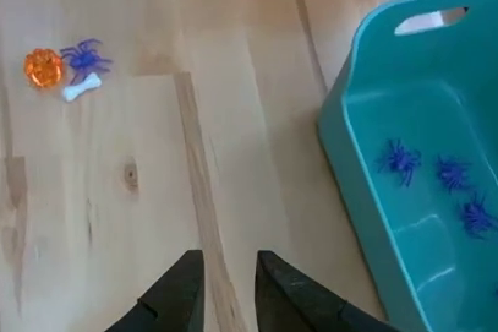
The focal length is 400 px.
Q: If you push the white bone sideways from its left side, as seen from the camera, does it move toward the gripper or away from the gripper?
[1] toward the gripper
[2] away from the gripper
A: 1
Q: If this photo were rotated 360 degrees, which side would the teal bin near (466, 92) be on, right or left?
[1] left
[2] right
A: 2
Q: Is the white bone lost if only the right half of the frame is kept?
[1] yes
[2] no
A: 1
